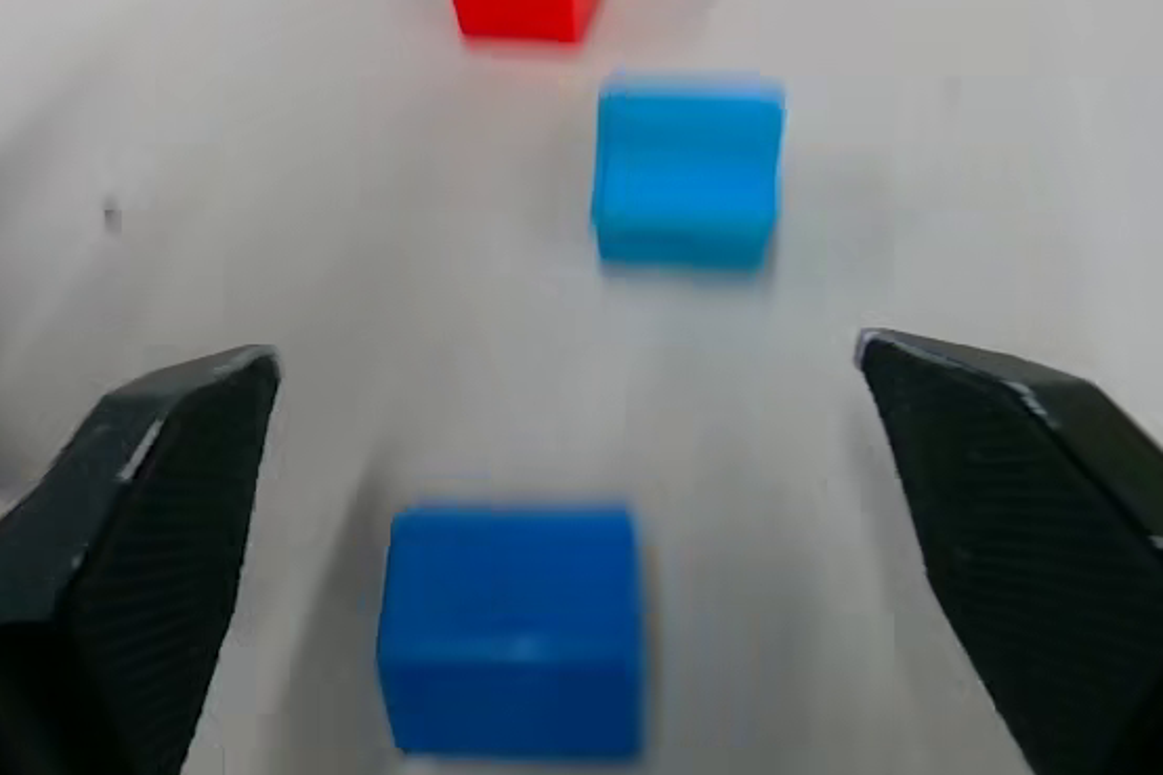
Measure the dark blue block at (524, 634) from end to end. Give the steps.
Actual size ≈ 3.1 cm
Opposite edges: (378, 634), (645, 634)
Apparent size = 645 − 378 = 267 px
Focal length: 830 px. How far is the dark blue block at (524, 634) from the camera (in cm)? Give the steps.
Depth = focal length × actual size ÷ apparent size = 830 × 3.1 ÷ 267 = 9.6 cm
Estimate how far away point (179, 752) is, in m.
0.070
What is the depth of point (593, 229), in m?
0.150
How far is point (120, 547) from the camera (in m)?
0.061
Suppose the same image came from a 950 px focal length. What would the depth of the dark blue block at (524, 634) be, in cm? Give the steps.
Depth = focal length × actual size ÷ apparent size = 950 × 3.1 ÷ 267 = 11.0 cm
